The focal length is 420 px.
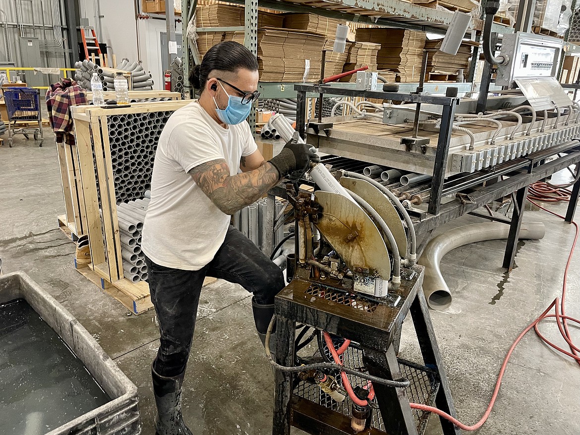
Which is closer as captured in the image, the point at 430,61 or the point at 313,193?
the point at 313,193

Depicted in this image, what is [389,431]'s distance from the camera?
50.3 inches

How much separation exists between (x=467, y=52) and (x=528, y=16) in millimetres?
1111

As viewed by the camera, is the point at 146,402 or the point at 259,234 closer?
the point at 146,402

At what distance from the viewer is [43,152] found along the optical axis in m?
6.92

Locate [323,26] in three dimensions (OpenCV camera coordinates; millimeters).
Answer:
(256, -1465, 3244)

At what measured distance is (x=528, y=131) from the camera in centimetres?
279

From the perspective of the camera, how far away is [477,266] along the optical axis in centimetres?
343

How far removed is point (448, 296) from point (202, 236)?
1.89m

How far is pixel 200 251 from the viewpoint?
151cm

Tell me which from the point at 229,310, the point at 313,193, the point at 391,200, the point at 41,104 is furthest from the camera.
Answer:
the point at 41,104

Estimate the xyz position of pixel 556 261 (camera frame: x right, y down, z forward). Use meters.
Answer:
(2.24, 0.37, 3.55)

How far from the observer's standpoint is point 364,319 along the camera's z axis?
1177 mm

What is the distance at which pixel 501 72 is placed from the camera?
8.73ft

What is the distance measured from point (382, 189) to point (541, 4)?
4217mm

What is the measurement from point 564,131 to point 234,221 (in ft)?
8.26

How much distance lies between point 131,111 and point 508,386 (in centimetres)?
269

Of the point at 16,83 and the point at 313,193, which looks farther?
the point at 16,83

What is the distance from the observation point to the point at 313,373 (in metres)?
1.57

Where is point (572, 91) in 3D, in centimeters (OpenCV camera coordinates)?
(338, -152, 508)

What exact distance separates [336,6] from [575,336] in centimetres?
284

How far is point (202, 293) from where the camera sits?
288 cm

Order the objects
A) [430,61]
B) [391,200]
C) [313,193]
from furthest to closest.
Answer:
[430,61] > [391,200] > [313,193]
